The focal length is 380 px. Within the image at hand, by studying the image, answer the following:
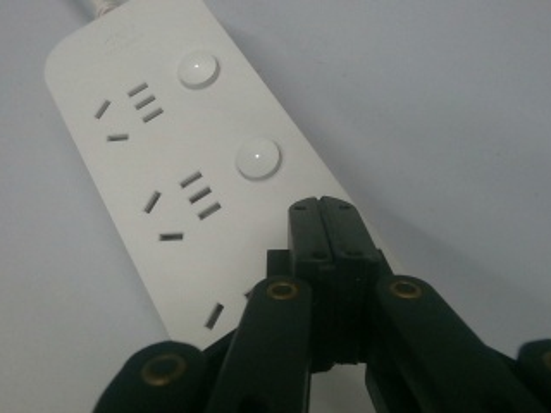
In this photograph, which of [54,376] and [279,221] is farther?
[54,376]

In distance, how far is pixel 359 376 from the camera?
0.280 ft

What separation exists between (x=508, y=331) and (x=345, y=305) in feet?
0.297

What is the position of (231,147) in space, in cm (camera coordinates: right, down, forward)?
(-1.4, -1.9, 12.2)

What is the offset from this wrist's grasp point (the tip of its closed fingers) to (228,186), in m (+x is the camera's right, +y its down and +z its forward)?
(-0.025, -0.013, 0.005)

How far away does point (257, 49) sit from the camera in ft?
0.559

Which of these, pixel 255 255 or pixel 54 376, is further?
pixel 54 376

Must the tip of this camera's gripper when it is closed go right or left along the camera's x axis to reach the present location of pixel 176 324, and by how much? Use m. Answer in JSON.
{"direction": "left", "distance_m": 0.038}

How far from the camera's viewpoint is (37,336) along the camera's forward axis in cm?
14.2

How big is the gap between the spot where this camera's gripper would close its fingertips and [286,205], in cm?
0.9

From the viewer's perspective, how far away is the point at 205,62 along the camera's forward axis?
131 mm

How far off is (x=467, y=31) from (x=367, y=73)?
0.158 ft

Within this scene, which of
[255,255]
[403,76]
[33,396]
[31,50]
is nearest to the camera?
[255,255]

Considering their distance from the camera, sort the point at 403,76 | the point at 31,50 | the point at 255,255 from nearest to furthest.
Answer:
the point at 255,255 → the point at 403,76 → the point at 31,50

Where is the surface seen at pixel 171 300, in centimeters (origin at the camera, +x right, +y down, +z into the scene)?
(-3.0, 2.7, 10.9)

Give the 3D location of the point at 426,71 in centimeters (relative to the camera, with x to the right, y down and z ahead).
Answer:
(6.4, -5.7, 15.8)

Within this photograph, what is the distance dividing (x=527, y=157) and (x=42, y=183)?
19.9cm

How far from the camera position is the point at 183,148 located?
0.406 ft

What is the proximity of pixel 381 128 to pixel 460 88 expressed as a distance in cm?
3.8

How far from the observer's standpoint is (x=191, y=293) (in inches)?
4.29

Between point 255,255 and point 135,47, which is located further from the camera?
point 135,47

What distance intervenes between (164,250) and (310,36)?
0.117 m

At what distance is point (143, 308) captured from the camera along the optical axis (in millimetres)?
140

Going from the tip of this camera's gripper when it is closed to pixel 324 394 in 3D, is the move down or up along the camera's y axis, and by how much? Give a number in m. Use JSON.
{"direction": "down", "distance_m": 0.037}

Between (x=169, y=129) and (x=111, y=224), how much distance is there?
5.2 cm

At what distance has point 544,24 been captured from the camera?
0.159 m

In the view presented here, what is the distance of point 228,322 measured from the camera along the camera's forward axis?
4.14 inches
